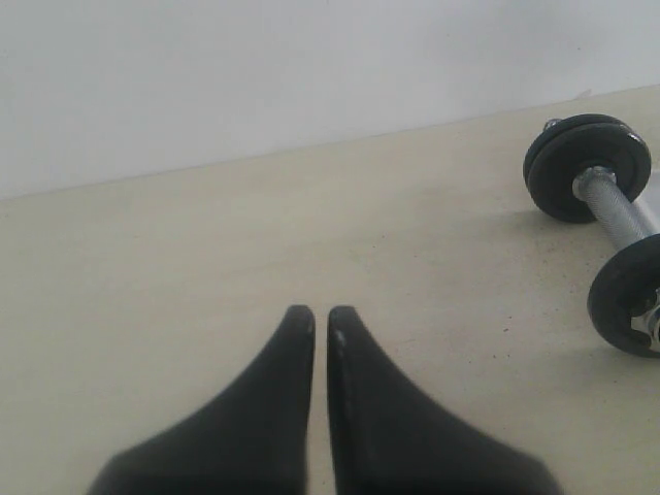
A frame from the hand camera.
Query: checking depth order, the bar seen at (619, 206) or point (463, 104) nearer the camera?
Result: the bar seen at (619, 206)
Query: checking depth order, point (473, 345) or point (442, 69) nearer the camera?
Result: point (473, 345)
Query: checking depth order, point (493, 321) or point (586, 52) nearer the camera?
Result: point (493, 321)
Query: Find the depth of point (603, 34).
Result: approximately 62cm
